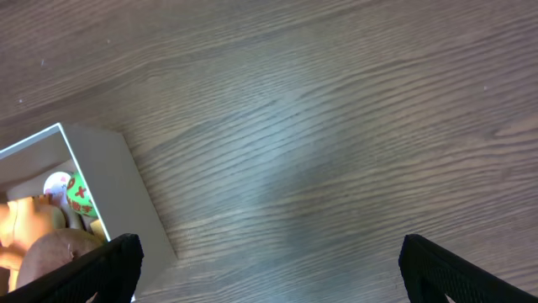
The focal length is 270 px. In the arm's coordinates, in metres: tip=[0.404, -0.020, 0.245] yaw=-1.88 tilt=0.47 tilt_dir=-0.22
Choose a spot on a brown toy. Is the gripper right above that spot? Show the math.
Brown toy: pixel (30, 218)
Where the gripper would land: (276, 185)
Offset right in the image ~ -0.274 m
Offset up in the image ~ -0.037 m
Image right, in the arm's axes = (cos(yaw), sin(yaw)) = (cos(-1.88), sin(-1.88)) = (-0.304, -0.953)
Image up, in the arm's axes = (-sin(yaw), cos(yaw)) = (0.953, -0.304)
Move = offset right * image right + offset up * image up = -0.274 * (-0.304, -0.953) + (-0.037) * (0.953, -0.304) = (0.048, 0.272) m
Target = tip + move = (0.404, -0.020) + (0.048, 0.272) = (0.452, 0.252) m
Length of the move = sqrt(0.048**2 + 0.272**2) = 0.276 m
Lined up (within 0.02 m)? 0.276 >= 0.02, so no
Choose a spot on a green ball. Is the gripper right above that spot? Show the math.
Green ball: pixel (77, 196)
Where the gripper would land: (276, 185)
Offset right in the image ~ -0.217 m
Offset up in the image ~ -0.011 m
Image right, in the arm's axes = (cos(yaw), sin(yaw)) = (cos(-1.88), sin(-1.88)) = (-0.304, -0.953)
Image up, in the arm's axes = (-sin(yaw), cos(yaw)) = (0.953, -0.304)
Move = offset right * image right + offset up * image up = -0.217 * (-0.304, -0.953) + (-0.011) * (0.953, -0.304) = (0.055, 0.210) m
Target = tip + move = (0.404, -0.020) + (0.055, 0.210) = (0.459, 0.190) m
Length of the move = sqrt(0.055**2 + 0.210**2) = 0.217 m
Lined up (within 0.02 m)? 0.217 >= 0.02, so no
